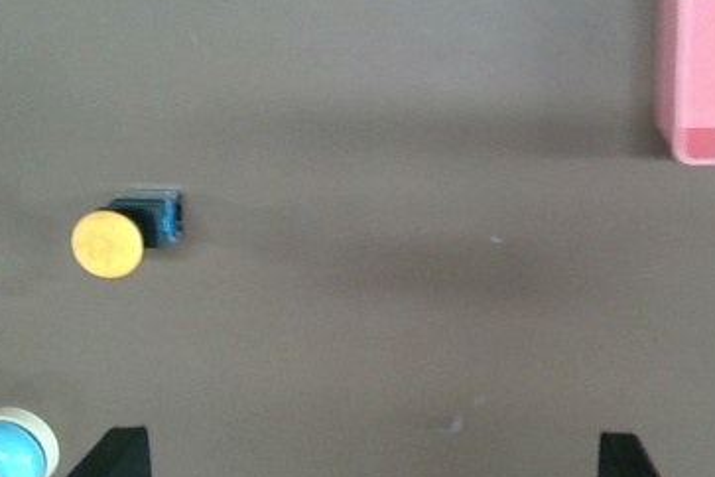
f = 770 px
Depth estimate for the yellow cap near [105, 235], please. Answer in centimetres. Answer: Roughly 42.4 centimetres.
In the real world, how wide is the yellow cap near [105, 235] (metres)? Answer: Roughly 0.041 metres.
